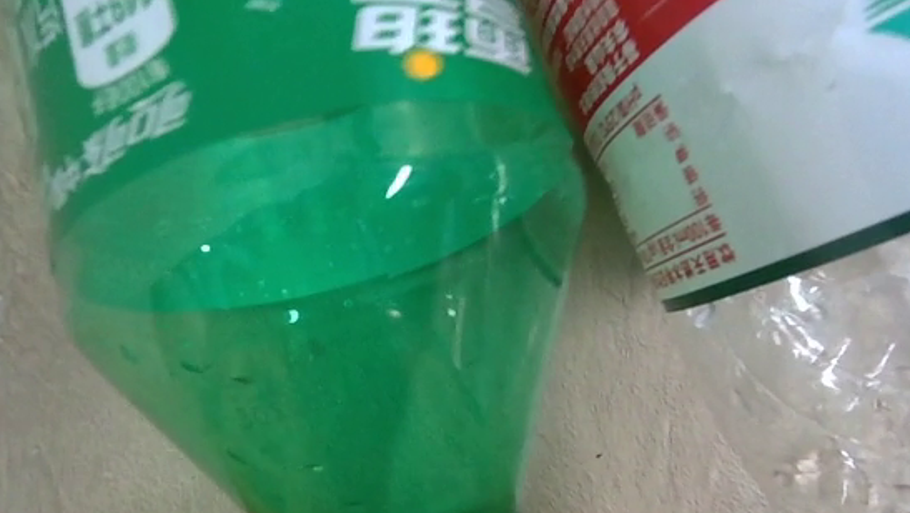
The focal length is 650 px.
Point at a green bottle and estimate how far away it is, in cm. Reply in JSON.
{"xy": [338, 343], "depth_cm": 6.1}
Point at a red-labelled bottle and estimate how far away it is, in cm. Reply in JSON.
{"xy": [701, 74], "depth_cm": 6.0}
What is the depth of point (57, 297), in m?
0.114
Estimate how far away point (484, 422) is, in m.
0.068
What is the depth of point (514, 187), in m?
0.066
